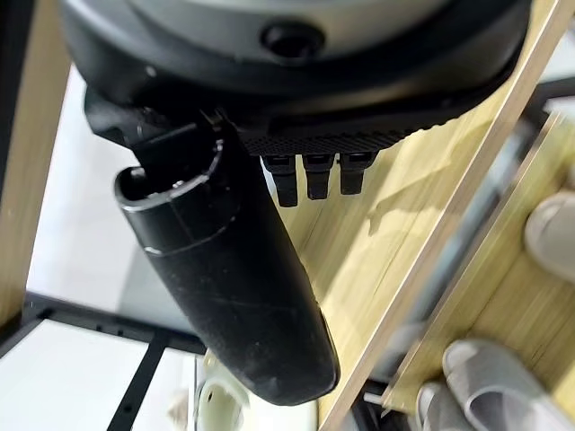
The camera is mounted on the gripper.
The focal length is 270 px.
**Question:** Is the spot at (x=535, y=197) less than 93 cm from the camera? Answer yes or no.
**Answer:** yes

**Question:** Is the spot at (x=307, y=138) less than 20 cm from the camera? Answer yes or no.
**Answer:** yes

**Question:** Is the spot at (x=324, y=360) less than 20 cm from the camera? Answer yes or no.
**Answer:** yes

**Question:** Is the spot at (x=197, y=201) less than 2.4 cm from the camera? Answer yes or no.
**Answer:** no

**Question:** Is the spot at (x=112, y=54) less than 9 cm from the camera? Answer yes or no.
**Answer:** yes

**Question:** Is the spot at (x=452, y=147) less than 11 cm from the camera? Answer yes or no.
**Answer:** no

